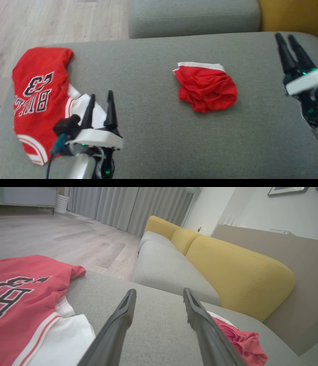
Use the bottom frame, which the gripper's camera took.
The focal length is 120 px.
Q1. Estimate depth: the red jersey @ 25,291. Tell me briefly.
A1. Its depth is about 20 cm.

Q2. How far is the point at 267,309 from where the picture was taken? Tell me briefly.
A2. The point at 267,309 sits about 75 cm away.

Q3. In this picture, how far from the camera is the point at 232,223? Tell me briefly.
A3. Roughly 177 cm.

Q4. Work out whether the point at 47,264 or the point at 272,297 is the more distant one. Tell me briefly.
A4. It would be the point at 272,297.

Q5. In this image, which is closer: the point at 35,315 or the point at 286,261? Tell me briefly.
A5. Closer: the point at 35,315

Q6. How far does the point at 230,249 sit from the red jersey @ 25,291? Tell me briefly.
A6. It comes to 115 cm.

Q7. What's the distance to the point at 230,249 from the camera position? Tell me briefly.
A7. Around 97 cm.

